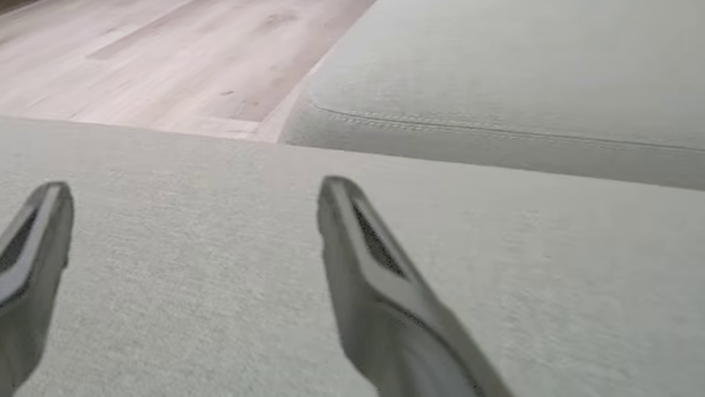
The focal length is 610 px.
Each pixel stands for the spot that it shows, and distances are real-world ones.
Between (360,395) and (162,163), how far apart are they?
22.1 cm

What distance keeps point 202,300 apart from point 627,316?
163 mm

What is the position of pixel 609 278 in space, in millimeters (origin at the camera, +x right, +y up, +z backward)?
(102, -32, -287)

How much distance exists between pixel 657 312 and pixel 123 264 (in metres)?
0.22

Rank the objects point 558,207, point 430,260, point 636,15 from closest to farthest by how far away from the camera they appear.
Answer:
point 430,260 < point 558,207 < point 636,15

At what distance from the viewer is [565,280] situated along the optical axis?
11.21 inches

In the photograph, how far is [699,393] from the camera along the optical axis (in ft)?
0.77

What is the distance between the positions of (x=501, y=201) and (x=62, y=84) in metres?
1.48

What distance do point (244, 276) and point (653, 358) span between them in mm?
152

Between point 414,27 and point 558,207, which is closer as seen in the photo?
point 558,207

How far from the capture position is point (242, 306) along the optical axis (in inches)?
9.97

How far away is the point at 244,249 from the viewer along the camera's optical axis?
0.946ft

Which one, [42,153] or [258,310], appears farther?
[42,153]

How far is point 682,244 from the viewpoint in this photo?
0.32 meters

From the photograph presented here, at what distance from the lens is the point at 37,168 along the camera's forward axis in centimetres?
36.7

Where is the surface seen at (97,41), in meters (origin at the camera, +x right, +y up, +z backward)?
(-0.829, 0.522, -1.868)

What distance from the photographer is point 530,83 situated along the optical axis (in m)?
0.56

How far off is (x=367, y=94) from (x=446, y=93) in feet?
0.22

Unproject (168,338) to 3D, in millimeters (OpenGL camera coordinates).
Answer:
(-72, -56, -236)

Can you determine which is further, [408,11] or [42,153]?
[408,11]

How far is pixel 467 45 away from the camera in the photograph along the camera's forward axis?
0.62 metres

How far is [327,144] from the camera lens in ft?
1.85

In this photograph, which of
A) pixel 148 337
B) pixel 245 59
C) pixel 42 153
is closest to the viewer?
pixel 148 337
